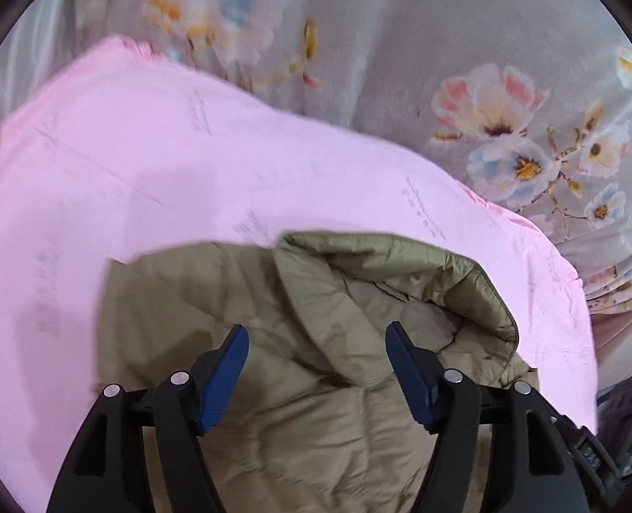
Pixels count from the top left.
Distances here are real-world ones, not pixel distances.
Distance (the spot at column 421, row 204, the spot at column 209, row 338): 32.7 cm.
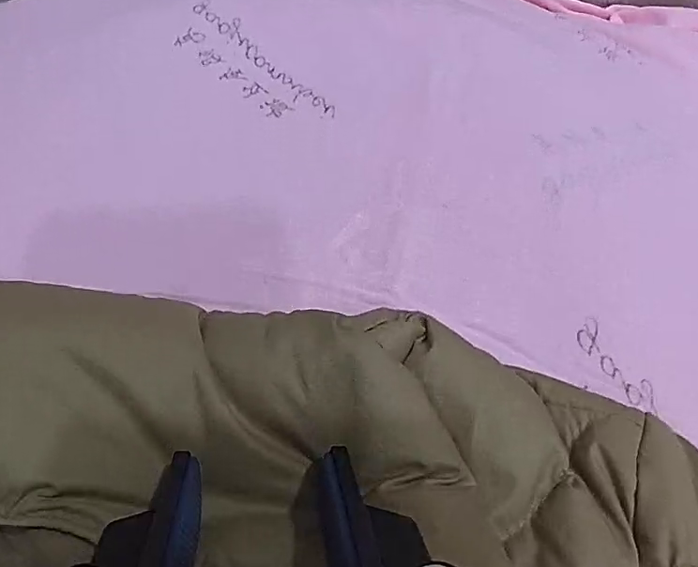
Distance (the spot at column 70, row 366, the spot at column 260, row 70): 17.3 cm.
